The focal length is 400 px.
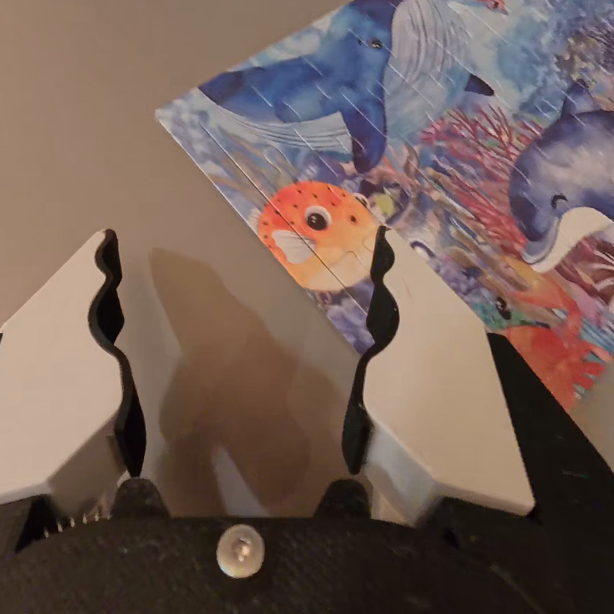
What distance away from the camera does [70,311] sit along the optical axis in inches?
3.48

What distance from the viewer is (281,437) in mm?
157

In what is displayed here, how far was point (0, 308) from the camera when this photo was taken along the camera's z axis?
13.8cm

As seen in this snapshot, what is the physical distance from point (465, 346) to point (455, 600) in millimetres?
51

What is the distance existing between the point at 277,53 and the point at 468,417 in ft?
0.64

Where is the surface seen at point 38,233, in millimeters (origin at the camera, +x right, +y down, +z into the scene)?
(-110, -30, 147)

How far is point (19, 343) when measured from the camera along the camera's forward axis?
79 mm

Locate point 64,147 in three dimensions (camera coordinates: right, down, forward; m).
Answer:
(-0.107, -0.070, 0.158)

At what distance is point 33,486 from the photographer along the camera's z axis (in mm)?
57

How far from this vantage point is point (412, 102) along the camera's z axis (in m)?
0.21

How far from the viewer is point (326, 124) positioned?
19.5 centimetres

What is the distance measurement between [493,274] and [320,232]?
8.1cm

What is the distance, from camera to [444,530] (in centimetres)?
6.6

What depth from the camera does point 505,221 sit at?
0.21 meters

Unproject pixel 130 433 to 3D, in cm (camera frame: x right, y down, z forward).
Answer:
(-3.2, 2.2, 6.9)
